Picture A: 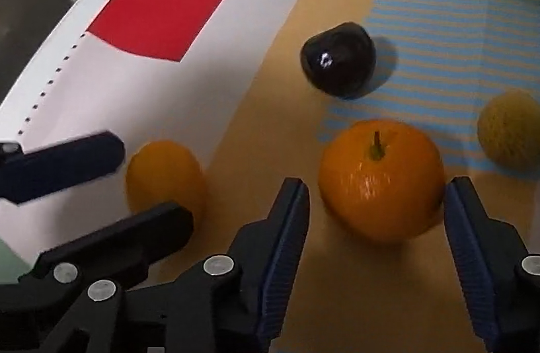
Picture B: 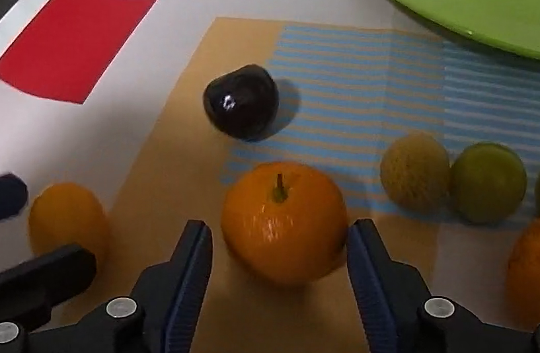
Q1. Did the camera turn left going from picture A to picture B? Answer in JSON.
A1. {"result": "no"}

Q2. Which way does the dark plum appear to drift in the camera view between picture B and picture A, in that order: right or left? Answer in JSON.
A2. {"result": "right"}

